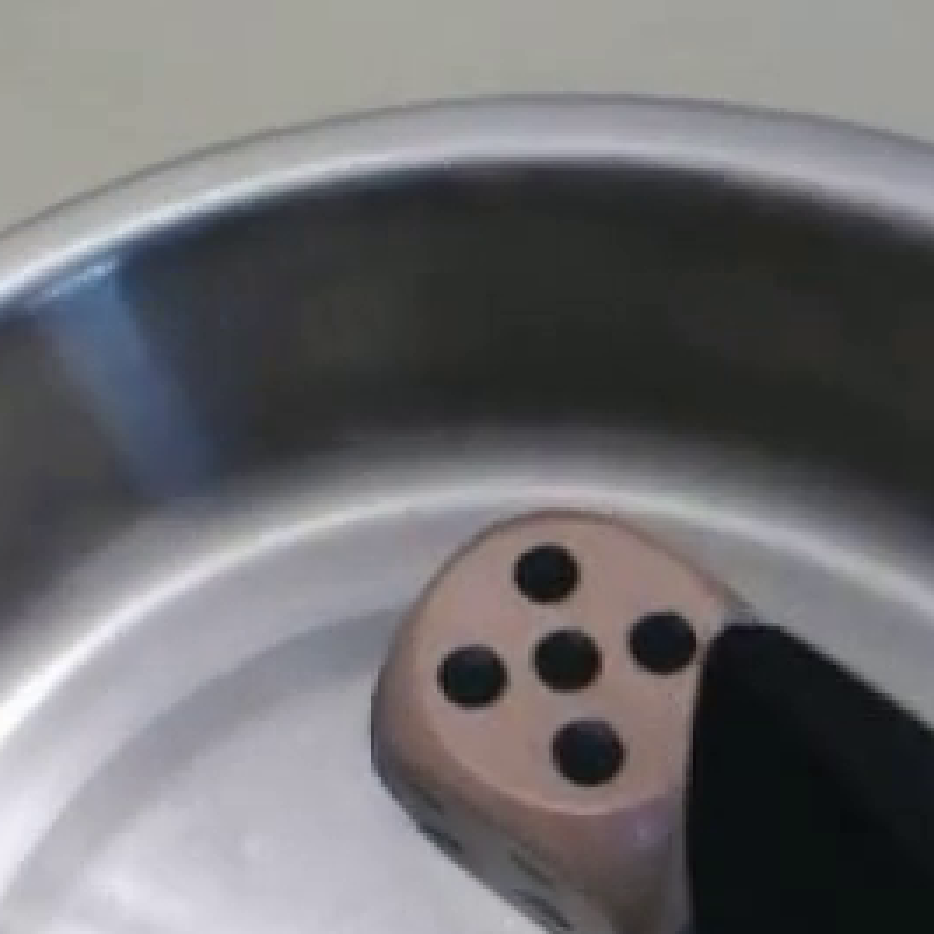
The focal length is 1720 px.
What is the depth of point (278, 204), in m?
0.170
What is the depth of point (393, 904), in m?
0.169
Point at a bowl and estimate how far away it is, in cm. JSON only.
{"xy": [124, 494], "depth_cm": 18.5}
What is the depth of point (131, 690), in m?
0.185
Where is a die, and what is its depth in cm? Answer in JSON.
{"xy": [543, 669], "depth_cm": 14.7}
